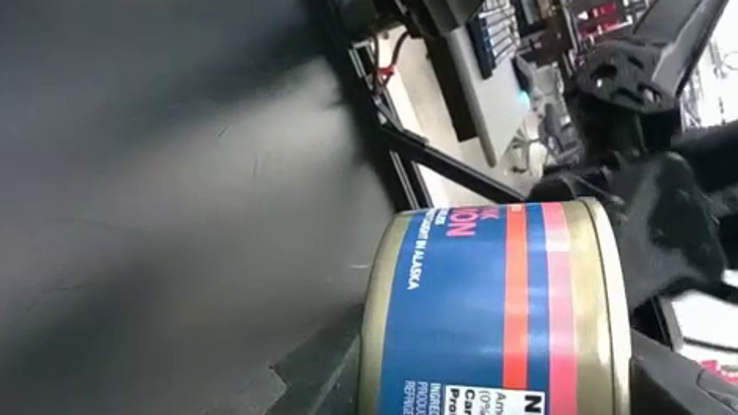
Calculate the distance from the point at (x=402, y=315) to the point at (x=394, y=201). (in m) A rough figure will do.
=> Measured in 3D, the distance from the point at (x=402, y=315) to the point at (x=394, y=201) is 0.56 m.
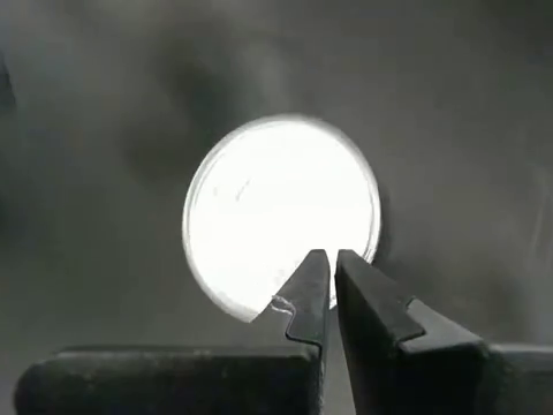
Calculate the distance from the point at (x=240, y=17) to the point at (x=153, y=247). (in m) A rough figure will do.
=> Measured in 3D, the distance from the point at (x=240, y=17) to the point at (x=153, y=247) is 0.14 m.
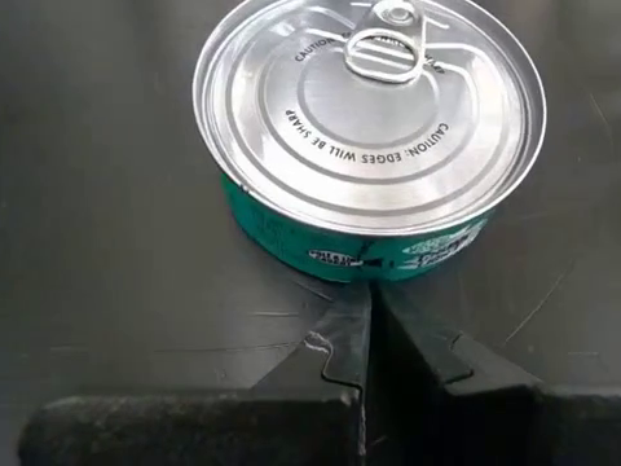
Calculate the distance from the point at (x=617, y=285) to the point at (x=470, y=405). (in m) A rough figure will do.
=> Measured in 3D, the distance from the point at (x=617, y=285) to the point at (x=470, y=405) is 0.09 m.
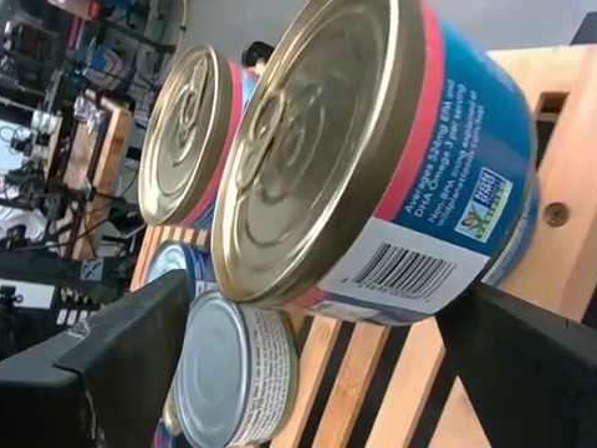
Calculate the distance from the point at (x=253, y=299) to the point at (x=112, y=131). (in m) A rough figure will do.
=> Measured in 3D, the distance from the point at (x=253, y=299) to the point at (x=112, y=131) is 1.74 m.
